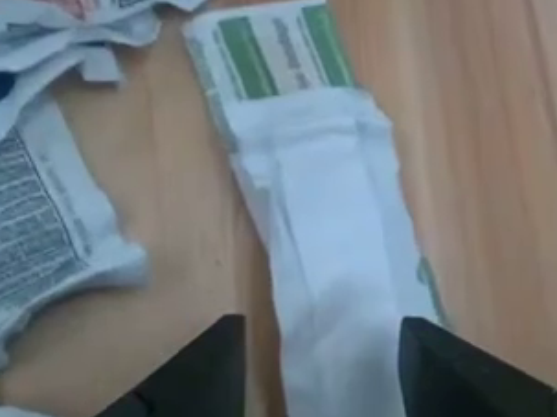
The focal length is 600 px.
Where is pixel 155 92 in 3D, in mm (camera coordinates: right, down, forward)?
(-27, -25, 129)

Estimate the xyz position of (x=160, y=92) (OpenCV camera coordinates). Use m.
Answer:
(-0.025, -0.025, 0.129)

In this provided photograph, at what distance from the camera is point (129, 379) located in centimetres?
11.0

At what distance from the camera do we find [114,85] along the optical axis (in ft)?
0.420

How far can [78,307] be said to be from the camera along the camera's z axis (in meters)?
0.112

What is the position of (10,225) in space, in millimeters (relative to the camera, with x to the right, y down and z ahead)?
(-51, 3, 111)

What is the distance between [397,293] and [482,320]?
2.1 centimetres

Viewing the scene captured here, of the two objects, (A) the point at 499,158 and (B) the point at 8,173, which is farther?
(A) the point at 499,158

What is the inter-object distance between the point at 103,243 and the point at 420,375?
0.063 m

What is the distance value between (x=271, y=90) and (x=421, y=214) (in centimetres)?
4.2

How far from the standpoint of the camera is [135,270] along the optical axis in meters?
0.115

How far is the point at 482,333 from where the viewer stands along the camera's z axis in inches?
4.88

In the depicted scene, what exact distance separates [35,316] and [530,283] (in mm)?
102

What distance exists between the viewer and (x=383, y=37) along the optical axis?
0.143m

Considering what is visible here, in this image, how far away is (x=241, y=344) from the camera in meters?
0.096

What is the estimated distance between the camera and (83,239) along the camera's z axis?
4.48 inches

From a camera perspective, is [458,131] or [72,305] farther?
[458,131]

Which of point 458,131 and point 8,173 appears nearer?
point 8,173

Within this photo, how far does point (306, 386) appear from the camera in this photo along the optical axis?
0.109 meters
